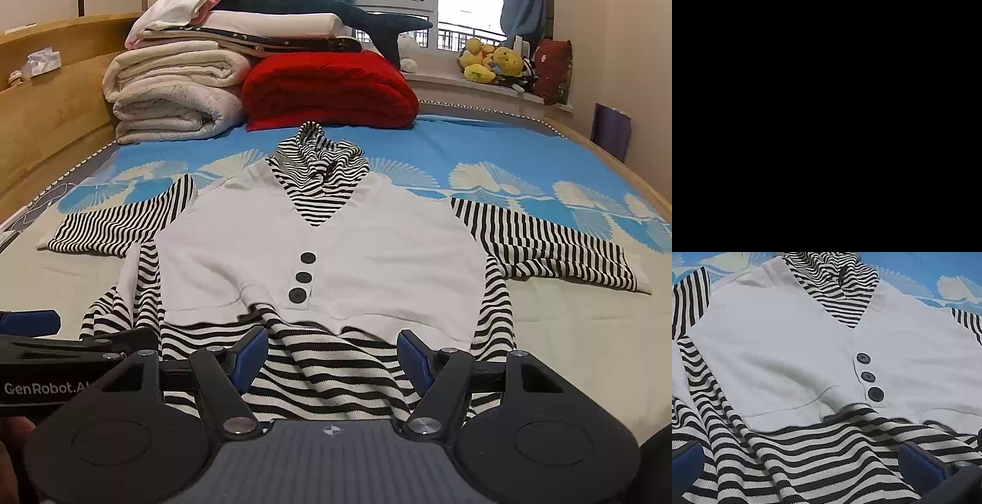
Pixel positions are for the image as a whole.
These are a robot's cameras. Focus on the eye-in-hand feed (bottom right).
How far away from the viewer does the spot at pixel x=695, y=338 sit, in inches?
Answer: 15.3in from the camera.
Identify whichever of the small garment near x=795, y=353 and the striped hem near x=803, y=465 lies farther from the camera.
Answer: Looks like the small garment.
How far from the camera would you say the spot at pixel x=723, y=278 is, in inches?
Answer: It's about 21.9in away.
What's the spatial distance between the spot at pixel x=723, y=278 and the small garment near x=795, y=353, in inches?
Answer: It's about 10.9in.
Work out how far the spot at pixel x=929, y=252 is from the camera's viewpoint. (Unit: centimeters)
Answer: 94.6cm, roughly.
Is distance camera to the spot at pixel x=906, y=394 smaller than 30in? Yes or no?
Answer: Yes.
